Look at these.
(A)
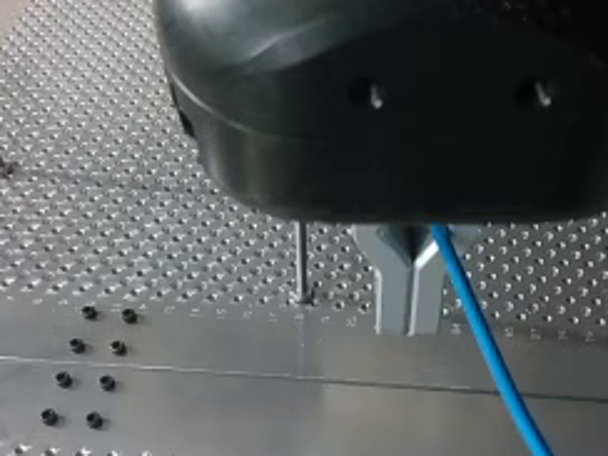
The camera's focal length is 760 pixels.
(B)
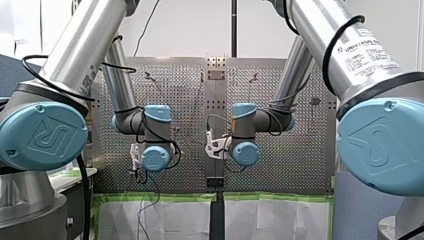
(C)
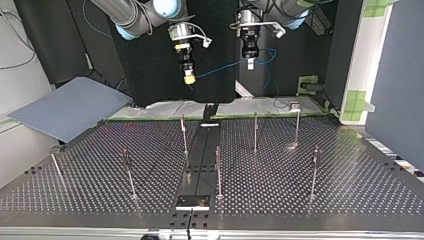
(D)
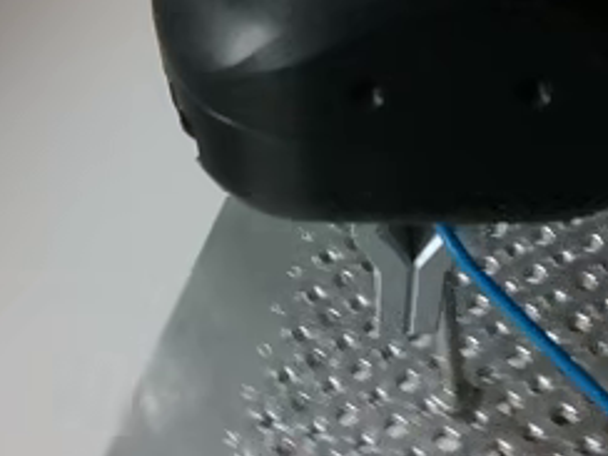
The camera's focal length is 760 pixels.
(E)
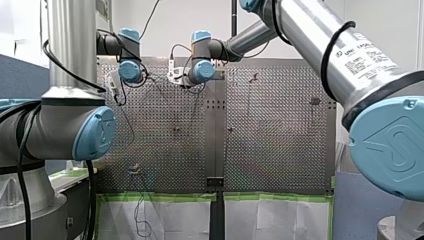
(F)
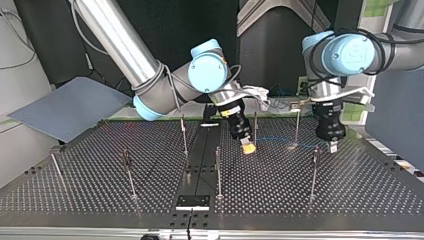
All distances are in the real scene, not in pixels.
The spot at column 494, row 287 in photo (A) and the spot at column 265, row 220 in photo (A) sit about 20.3 cm from each other.
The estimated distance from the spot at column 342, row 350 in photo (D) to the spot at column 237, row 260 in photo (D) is 7.1 cm.
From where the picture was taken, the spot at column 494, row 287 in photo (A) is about 59.5 cm away.
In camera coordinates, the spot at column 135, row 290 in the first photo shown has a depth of 60.1 cm.
